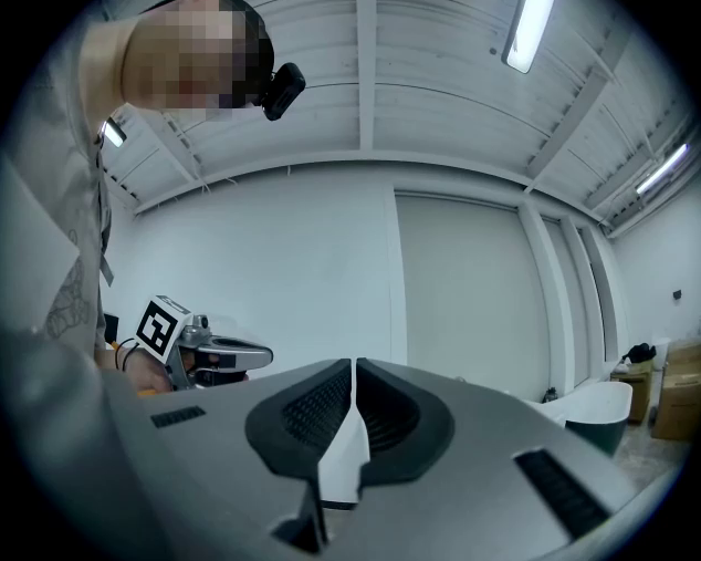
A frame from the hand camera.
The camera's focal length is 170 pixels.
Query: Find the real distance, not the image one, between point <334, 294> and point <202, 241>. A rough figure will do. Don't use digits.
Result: one hundred thirty-two centimetres
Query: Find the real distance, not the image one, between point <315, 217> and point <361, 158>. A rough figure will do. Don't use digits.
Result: sixty-five centimetres
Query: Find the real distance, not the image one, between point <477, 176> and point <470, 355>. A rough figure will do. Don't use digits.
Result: one hundred sixty-seven centimetres
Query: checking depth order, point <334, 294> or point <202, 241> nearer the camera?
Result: point <334, 294>
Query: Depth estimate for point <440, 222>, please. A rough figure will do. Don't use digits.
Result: one hundred thirty-one centimetres
